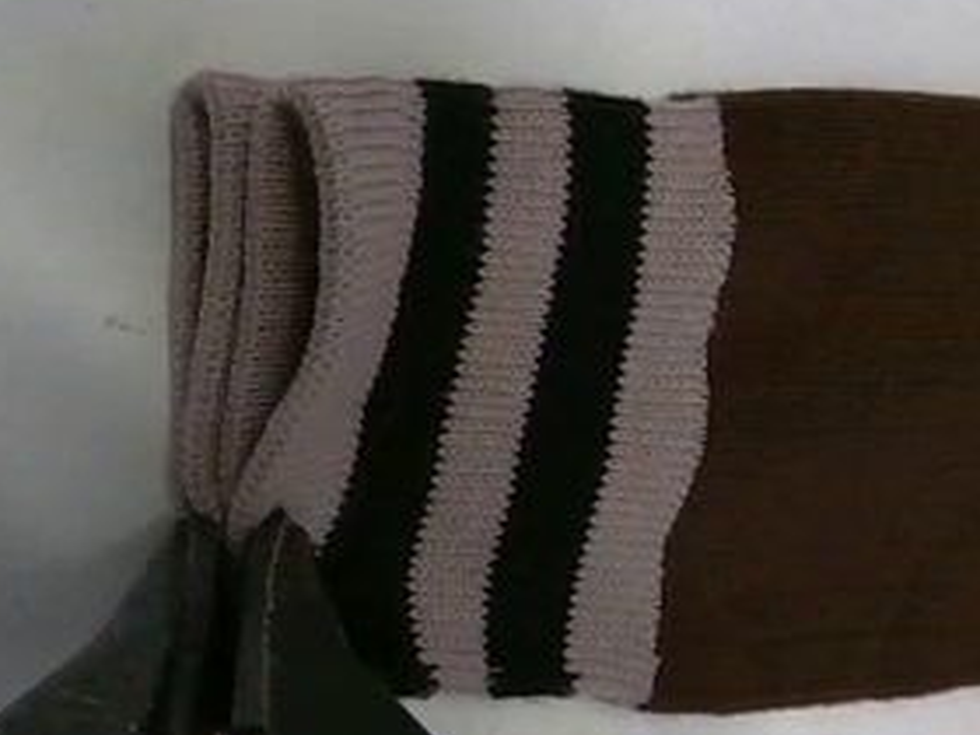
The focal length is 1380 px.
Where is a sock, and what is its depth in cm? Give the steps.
Position in the image: (754, 397)
Endpoints: (774, 706), (778, 93)
Apparent span = √((778 - 774)² + (706 - 93)²) = 613 px
Actual span ≈ 7.9 cm
Distance = focal length × actual span / apparent span = 1380 × 7.9 / 613 = 17.8 cm
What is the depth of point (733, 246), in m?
0.164
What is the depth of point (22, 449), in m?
0.143
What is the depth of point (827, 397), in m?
0.175
